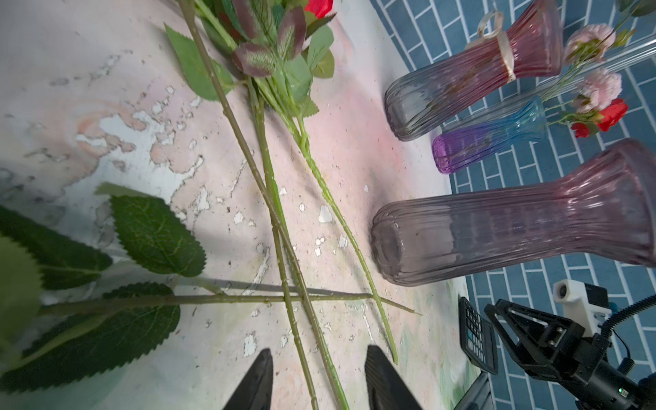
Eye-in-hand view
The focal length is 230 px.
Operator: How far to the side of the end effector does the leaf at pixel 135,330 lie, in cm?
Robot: left: 8.3
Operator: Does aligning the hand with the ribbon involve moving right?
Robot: yes
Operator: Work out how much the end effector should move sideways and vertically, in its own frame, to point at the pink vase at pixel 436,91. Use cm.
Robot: right: 19.0 and up: 10.0
